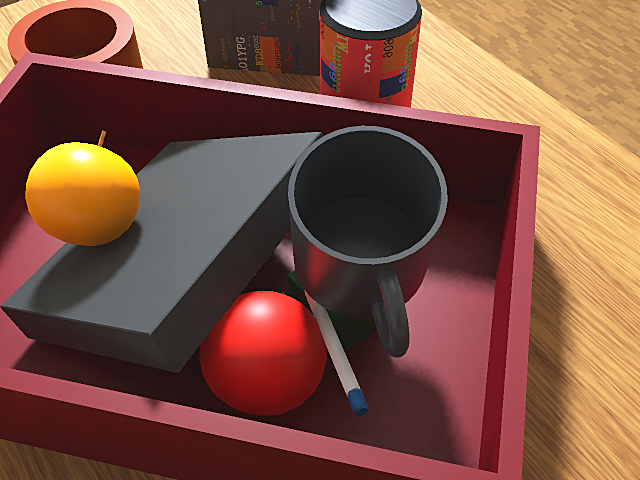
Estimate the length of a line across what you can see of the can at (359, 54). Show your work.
True size ≈ 7.1 cm
Endpoints: (320, 54), (416, 54)
Size in the image = 416 - 320 = 96 px
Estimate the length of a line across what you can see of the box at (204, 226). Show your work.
True size ≈ 19.0 cm
Endpoints: (78, 349), (302, 133)
Size in the image = sqrt((302 - 78)^2 + (349 - 133)^2) = 311 px
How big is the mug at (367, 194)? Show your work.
True size ≈ 10.9 cm
Endpoints: (335, 312), (386, 128)
Size in the image = sqrt((386 - 335)^2 + (312 - 128)^2) = 191 px
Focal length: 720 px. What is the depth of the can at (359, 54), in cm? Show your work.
Depth = focal length * true size / size in the image = 720 * 7.1 / 96 = 53.2 cm
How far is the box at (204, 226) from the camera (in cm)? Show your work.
Depth = focal length * true size / size in the image = 720 * 19.0 / 311 = 44.0 cm
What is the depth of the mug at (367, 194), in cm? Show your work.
Depth = focal length * true size / size in the image = 720 * 10.9 / 191 = 41.1 cm
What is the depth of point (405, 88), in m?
0.548
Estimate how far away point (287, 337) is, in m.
0.387
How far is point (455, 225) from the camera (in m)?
0.527
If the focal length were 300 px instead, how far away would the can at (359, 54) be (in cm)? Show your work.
Depth = focal length * true size / size in the image = 300 * 7.1 / 96 = 22.2 cm
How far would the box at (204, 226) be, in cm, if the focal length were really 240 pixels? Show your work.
Depth = focal length * true size / size in the image = 240 * 19.0 / 311 = 14.7 cm
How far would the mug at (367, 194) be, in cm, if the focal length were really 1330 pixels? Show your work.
Depth = focal length * true size / size in the image = 1330 * 10.9 / 191 = 75.9 cm
